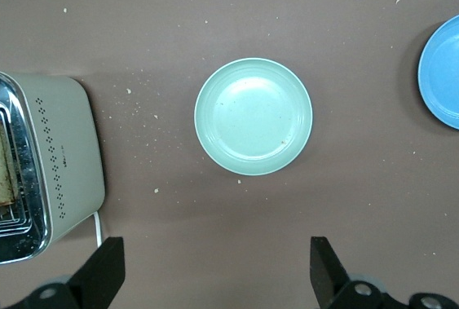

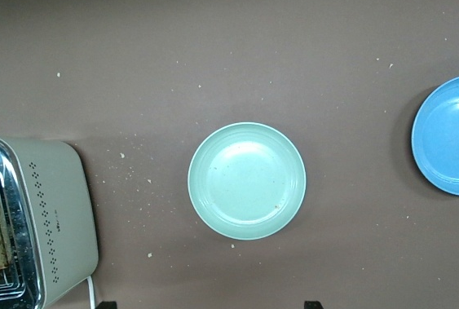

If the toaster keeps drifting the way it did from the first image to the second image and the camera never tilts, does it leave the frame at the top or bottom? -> bottom
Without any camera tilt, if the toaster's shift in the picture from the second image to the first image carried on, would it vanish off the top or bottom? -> top
